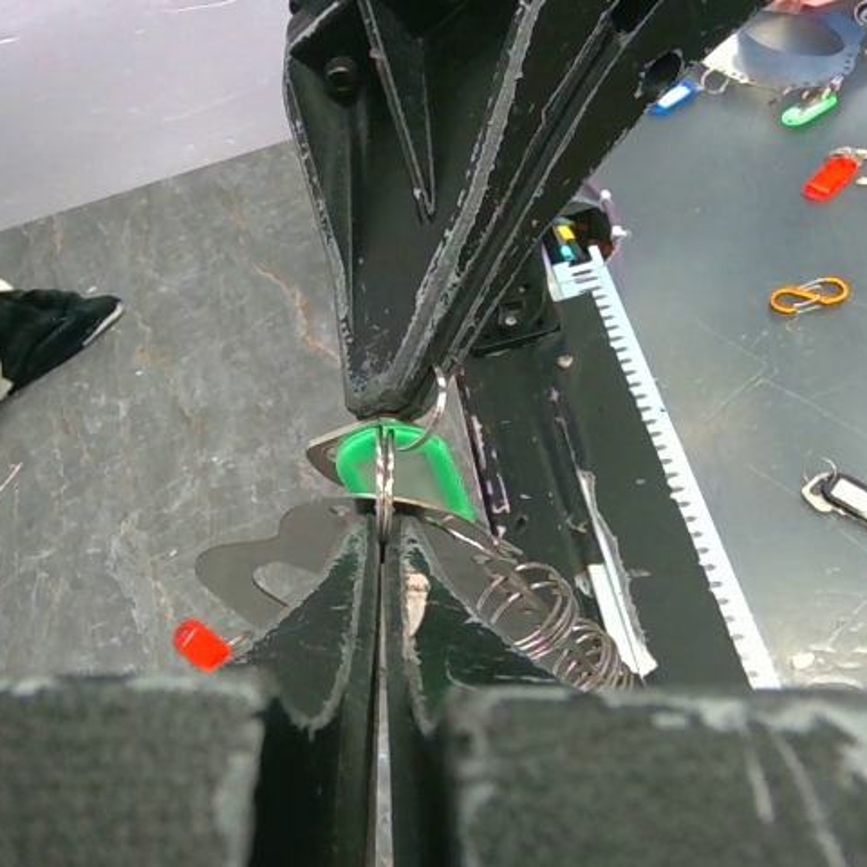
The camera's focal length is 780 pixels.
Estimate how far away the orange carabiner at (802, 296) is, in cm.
53.3
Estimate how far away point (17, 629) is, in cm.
55.6
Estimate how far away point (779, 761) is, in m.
0.031
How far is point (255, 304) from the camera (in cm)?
68.8
